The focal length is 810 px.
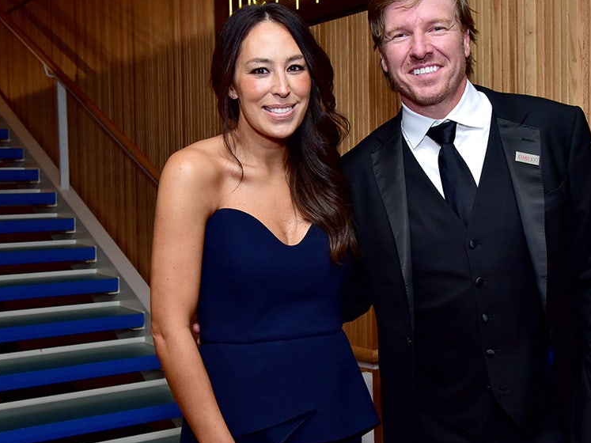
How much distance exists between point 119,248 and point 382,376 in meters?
3.80

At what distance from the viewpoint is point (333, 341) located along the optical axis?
1.92 meters

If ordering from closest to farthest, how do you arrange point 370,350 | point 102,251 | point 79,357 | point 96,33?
point 370,350 → point 79,357 → point 102,251 → point 96,33

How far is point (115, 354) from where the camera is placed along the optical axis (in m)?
4.19

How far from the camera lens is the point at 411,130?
1.89 meters

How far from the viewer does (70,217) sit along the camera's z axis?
5216 mm

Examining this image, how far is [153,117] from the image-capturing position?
545 centimetres

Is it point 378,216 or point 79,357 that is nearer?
point 378,216

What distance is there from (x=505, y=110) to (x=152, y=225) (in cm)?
390

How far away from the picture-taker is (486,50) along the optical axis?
2928 mm

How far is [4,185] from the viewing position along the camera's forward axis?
570 cm

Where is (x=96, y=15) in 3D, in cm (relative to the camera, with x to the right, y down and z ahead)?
(-148, -154, 610)

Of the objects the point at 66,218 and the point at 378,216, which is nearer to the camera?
the point at 378,216

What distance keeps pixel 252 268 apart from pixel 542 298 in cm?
64

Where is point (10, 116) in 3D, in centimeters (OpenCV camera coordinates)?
(-216, -79, 621)

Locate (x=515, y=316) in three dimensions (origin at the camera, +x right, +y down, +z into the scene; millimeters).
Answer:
(481, 207, 1773)

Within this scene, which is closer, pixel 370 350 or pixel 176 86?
pixel 370 350

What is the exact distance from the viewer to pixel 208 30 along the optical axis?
15.5 ft

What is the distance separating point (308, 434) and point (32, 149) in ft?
14.8

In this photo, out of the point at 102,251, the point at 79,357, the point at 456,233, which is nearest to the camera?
the point at 456,233

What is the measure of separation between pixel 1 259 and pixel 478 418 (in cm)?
339

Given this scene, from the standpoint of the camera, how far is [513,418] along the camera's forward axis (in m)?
1.76

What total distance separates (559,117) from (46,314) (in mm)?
3322
